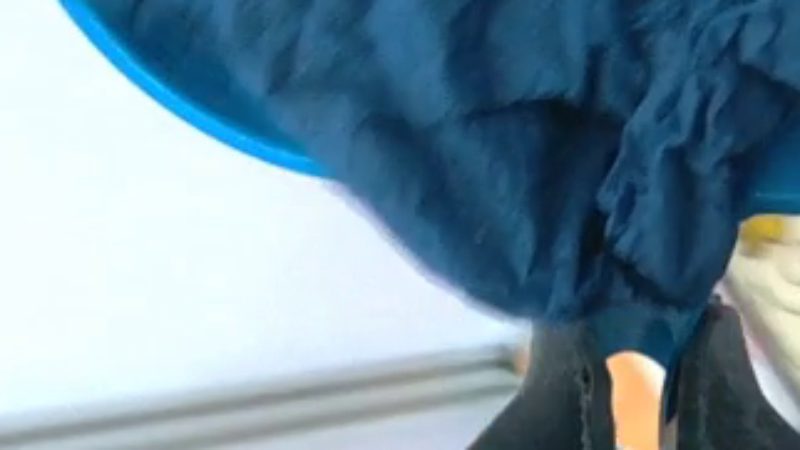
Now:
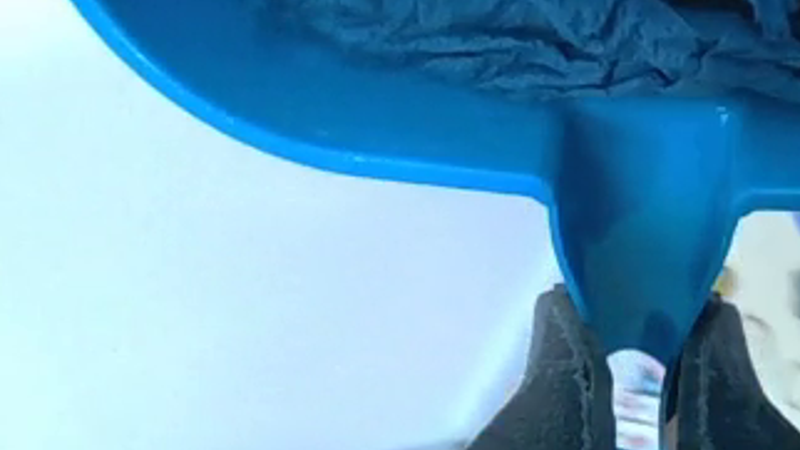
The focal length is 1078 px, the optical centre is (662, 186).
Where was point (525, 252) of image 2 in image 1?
hidden
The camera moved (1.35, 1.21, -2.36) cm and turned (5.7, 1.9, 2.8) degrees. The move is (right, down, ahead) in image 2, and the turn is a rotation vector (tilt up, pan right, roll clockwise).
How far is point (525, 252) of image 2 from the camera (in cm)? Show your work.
Same point in image 1: hidden, so can't triangulate
Depth by eye ≈ 67.5 cm
